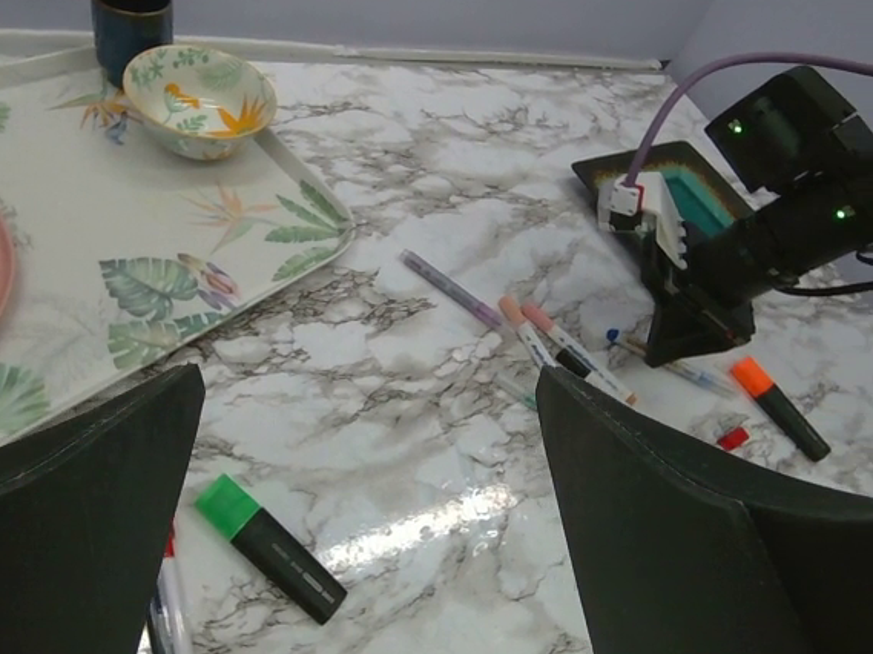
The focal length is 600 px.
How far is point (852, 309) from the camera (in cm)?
68.8
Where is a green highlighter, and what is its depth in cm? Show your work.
Position in the image: (275, 550)
Opposite edges: (208, 488), (336, 609)
Span in the image = sqrt((336 - 208)^2 + (609 - 488)^2) = 176 px
Real span: about 10.4 cm
Depth = focal length * real span / span in the image = 600 * 10.4 / 176 = 35.5 cm
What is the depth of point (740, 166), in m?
0.425
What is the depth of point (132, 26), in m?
0.488
